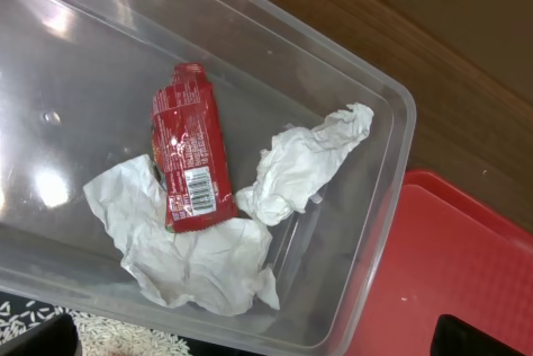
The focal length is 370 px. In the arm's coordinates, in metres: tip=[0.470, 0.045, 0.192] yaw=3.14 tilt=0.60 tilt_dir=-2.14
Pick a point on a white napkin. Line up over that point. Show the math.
White napkin: pixel (198, 266)
Where the gripper would land: (173, 262)
Offset right in the image: about 0.018 m
Offset up in the image: about -0.004 m
Image right, in the arm's axes = (cos(yaw), sin(yaw)) = (cos(3.14), sin(3.14)) = (-1.000, 0.002)
Image up, in the arm's axes = (-sin(yaw), cos(yaw)) = (-0.002, -1.000)
Move = offset right * image right + offset up * image up = 0.018 * (-1.000, 0.002) + (-0.004) * (-0.002, -1.000) = (-0.018, 0.004) m
Target = tip + move = (0.470, 0.045) + (-0.018, 0.004) = (0.452, 0.049) m
Length of the move = sqrt((-0.018)^2 + 0.004^2) = 0.018 m
Lined up before the move (within 0.02 m)? 0.018 < 0.02, so yes
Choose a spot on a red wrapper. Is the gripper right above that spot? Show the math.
Red wrapper: pixel (188, 148)
Where the gripper would land: (173, 262)
Offset right in the image: about 0.008 m
Offset up in the image: about 0.078 m
Image right, in the arm's axes = (cos(yaw), sin(yaw)) = (cos(3.14), sin(3.14)) = (-1.000, 0.002)
Image up, in the arm's axes = (-sin(yaw), cos(yaw)) = (-0.002, -1.000)
Move = offset right * image right + offset up * image up = 0.008 * (-1.000, 0.002) + 0.078 * (-0.002, -1.000) = (-0.008, -0.078) m
Target = tip + move = (0.470, 0.045) + (-0.008, -0.078) = (0.462, -0.033) m
Length of the move = sqrt((-0.008)^2 + (-0.078)^2) = 0.078 m
Lined up (within 0.02 m)? 0.078 >= 0.02, so no
